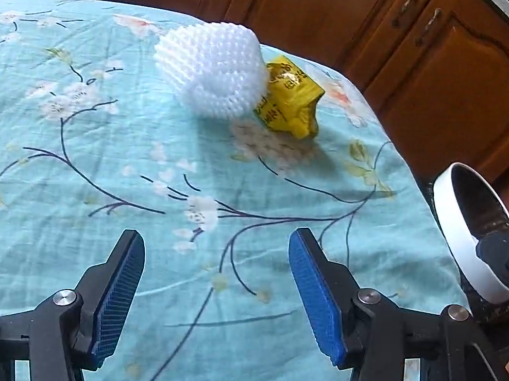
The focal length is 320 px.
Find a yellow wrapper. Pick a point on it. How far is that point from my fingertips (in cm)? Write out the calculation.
Where the fingertips would meet: at (216, 237), depth ≈ 13.1 cm
Yellow wrapper: at (287, 105), depth ≈ 25.3 cm
Ahead = object depth - fingertip depth = 25.3 - 13.1 = 12.2 cm
Right of the fingertips ≈ 5.8 cm
Down from the fingertips ≈ -7.5 cm
Distance = √(ahead² + right² + down²) = √(12.2² + 5.8² + (-7.5)²) = 15.5 cm
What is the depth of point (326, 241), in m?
0.216
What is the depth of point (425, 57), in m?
0.615
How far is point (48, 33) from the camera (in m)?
0.264
